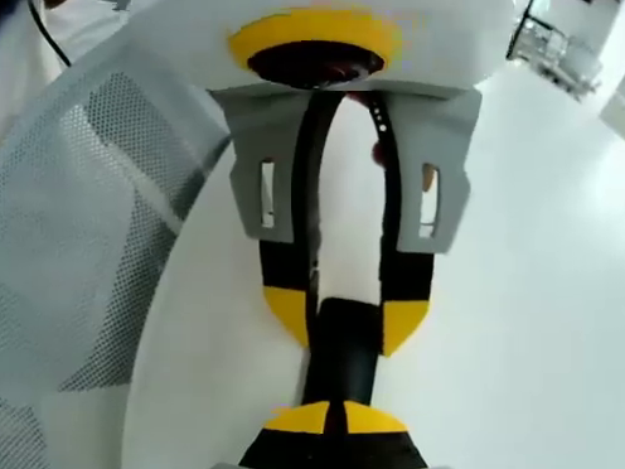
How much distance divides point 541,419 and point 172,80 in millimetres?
404

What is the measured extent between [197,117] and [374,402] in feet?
0.882

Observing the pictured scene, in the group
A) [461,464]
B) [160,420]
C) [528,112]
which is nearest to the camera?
[461,464]

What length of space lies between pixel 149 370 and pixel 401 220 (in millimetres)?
179

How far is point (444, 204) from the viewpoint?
88 mm

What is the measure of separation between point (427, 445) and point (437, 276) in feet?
0.364

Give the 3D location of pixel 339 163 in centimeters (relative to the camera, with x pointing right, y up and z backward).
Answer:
(2.1, 5.9, -21.4)

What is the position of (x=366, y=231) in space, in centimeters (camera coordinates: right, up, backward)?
(3.7, 0.2, -18.1)

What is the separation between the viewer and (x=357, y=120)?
24.3 cm

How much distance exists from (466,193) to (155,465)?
0.237 metres

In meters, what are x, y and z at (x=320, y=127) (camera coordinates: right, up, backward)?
(0.003, 0.043, -0.101)

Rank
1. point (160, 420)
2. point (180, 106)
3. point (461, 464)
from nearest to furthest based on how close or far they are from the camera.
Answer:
1. point (461, 464)
2. point (160, 420)
3. point (180, 106)

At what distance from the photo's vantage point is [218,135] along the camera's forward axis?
240 millimetres

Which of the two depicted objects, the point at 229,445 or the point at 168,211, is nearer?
the point at 229,445

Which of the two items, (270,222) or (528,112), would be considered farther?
(528,112)

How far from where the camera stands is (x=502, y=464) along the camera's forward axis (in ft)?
0.302

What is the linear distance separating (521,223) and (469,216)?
5.7 cm

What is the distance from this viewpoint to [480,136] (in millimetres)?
236

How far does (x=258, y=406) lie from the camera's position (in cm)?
13.0

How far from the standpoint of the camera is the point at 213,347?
148 mm

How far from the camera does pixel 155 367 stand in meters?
0.141

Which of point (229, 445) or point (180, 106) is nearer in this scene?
point (229, 445)

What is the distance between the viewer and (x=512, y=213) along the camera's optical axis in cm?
18.6
